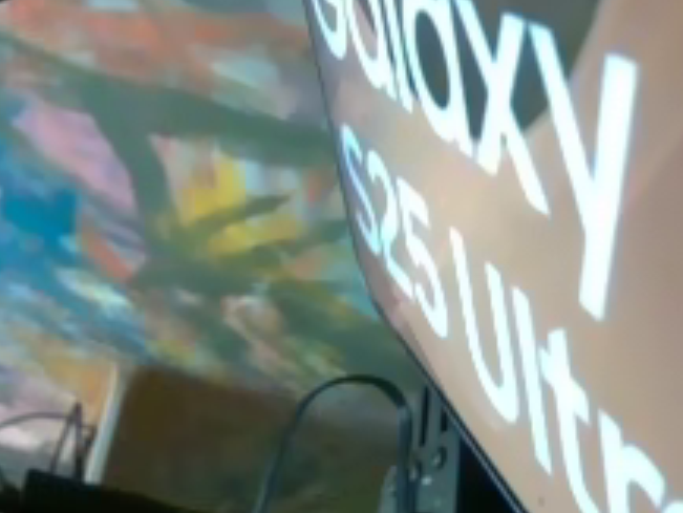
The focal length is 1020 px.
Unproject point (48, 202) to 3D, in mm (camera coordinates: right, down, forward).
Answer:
(-326, -62, 1254)

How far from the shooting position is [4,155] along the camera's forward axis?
1.178 meters

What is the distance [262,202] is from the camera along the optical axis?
1.184 m

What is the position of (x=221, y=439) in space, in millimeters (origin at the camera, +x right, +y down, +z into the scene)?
(-182, 293, 1714)

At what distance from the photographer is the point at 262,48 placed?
37.54 inches

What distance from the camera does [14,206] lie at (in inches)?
50.08

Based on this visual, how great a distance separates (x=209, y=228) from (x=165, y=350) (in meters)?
0.391

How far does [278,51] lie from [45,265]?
58.1 cm

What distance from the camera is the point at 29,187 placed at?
1.231 metres

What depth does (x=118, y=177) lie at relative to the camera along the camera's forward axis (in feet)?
3.906

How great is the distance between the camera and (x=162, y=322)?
1.502 metres

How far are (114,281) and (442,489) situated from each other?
1.094m

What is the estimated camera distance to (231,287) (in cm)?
138.5

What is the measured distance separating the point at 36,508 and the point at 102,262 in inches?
42.64

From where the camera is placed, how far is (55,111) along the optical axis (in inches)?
43.00

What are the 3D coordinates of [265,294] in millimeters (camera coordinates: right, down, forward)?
(-91, 49, 1380)
